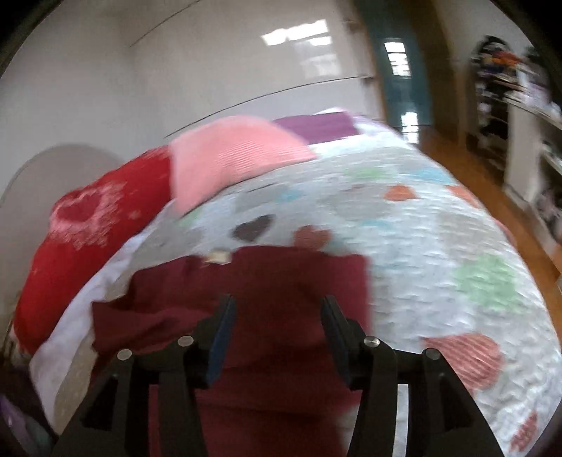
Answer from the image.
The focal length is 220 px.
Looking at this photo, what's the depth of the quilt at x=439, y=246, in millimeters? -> ~222 millimeters
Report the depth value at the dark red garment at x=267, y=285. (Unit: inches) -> ~9.7 inches
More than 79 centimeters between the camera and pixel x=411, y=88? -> yes
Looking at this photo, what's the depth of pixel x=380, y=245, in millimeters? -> ~261 millimeters
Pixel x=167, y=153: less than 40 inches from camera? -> yes
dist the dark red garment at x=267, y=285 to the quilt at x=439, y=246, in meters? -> ~0.227 meters
